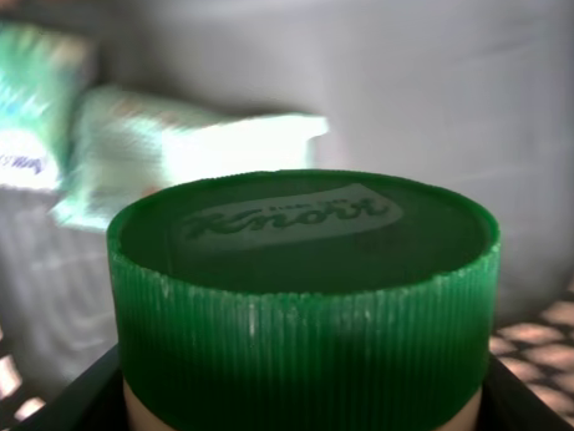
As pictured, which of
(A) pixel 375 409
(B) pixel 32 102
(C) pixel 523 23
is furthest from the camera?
(C) pixel 523 23

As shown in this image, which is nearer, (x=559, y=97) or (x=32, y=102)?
(x=32, y=102)

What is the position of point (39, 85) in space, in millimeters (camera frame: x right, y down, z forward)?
(-114, -60, 183)

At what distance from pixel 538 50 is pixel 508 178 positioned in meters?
0.08

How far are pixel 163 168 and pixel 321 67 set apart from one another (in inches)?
4.12

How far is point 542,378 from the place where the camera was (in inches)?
8.71

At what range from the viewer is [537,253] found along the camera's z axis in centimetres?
26.9

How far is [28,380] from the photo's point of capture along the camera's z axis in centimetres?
22.9

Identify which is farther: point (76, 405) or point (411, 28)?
point (411, 28)

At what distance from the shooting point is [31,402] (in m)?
0.23

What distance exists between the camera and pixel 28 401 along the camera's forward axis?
227 mm

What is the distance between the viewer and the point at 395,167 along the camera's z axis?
246 mm

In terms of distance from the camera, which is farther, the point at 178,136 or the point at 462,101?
the point at 462,101

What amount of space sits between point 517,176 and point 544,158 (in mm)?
21

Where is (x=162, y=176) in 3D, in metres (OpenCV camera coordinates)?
(-0.064, -0.020, 0.206)

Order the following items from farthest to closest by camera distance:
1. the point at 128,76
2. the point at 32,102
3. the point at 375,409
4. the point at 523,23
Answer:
the point at 523,23 > the point at 128,76 > the point at 32,102 > the point at 375,409

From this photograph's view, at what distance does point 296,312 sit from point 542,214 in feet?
0.90

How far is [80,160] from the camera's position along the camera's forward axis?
0.20m

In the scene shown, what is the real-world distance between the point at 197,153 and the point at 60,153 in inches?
2.54

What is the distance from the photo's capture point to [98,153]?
0.20 meters

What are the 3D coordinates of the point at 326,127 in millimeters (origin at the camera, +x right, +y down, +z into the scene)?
(23, -51, 236)

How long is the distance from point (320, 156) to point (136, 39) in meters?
0.12

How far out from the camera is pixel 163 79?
219 millimetres
